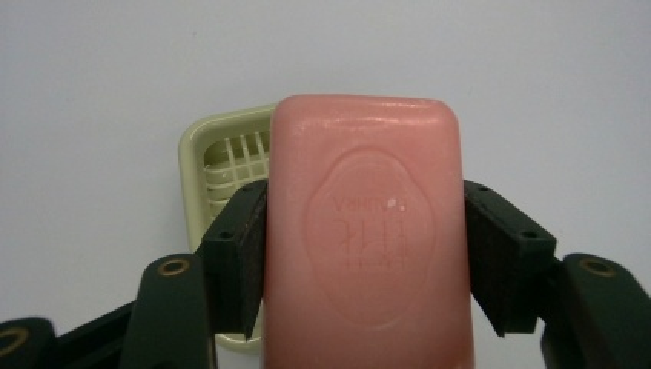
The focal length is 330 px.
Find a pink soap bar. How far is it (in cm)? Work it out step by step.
Location: (367, 280)
Edge pixels: (267, 232), (464, 232)
Apparent size = 464 - 267 = 197 px
Physical size ~ 4.8 cm
Distance from the camera = focal length * physical size / apparent size = 330 * 4.8 / 197 = 8.0 cm
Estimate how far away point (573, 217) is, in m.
0.205
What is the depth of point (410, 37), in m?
0.266
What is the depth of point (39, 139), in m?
0.209
